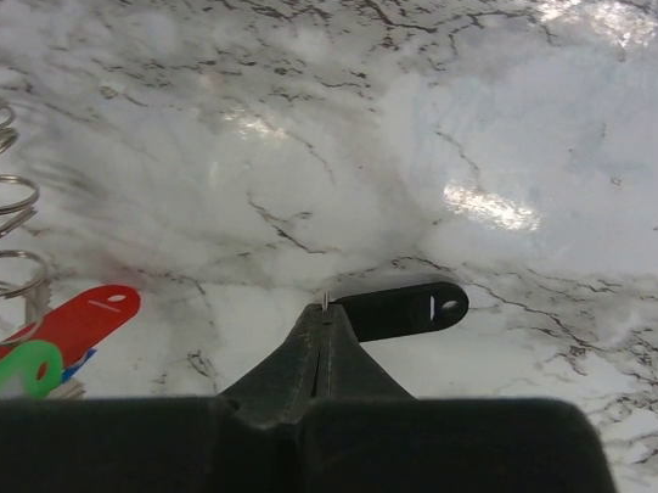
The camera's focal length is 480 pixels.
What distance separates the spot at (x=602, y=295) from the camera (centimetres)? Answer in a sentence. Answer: It's about 15.0 centimeters away.
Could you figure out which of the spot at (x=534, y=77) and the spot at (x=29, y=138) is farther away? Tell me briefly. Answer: Farther: the spot at (x=29, y=138)
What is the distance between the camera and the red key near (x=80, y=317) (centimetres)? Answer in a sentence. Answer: It's about 15.4 centimeters away.
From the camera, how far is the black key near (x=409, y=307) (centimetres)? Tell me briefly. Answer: Approximately 15.7 centimeters.
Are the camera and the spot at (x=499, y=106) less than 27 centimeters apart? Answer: yes
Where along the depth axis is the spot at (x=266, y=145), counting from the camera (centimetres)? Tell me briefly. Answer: Estimated at 14.1 centimeters.
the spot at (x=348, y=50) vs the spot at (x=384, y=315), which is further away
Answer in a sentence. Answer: It's the spot at (x=384, y=315).
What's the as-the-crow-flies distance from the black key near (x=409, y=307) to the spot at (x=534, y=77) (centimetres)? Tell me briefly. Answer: Roughly 7.8 centimeters.
